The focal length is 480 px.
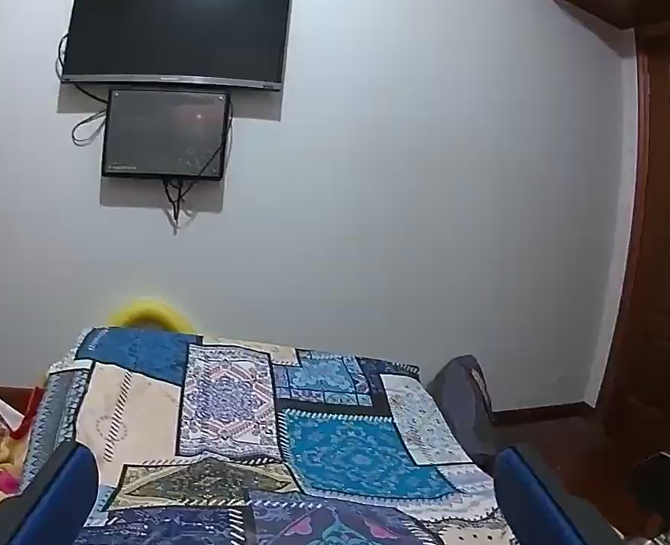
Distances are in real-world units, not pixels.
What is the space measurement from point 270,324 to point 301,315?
0.114 metres

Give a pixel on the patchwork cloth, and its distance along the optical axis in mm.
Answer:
(356, 455), 751 mm

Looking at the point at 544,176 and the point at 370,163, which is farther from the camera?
the point at 544,176

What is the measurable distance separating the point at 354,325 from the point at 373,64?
96.3 centimetres

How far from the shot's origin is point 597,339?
2.151 meters

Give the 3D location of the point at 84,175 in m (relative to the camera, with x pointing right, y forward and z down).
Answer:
(-0.816, 1.385, -0.336)

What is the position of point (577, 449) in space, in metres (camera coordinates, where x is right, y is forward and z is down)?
(1.145, 1.877, 0.787)

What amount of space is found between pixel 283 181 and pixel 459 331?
0.924 metres

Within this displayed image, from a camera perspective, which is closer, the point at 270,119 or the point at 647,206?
the point at 270,119

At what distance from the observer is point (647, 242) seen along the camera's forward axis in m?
1.883

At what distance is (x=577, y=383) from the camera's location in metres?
2.166

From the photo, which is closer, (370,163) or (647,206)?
(370,163)

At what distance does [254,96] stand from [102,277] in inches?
31.29

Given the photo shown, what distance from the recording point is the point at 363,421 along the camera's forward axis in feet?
2.777

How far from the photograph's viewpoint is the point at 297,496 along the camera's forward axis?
0.511 metres

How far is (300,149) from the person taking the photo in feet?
5.186

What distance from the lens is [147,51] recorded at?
131.0 cm

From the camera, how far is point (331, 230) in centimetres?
165.7
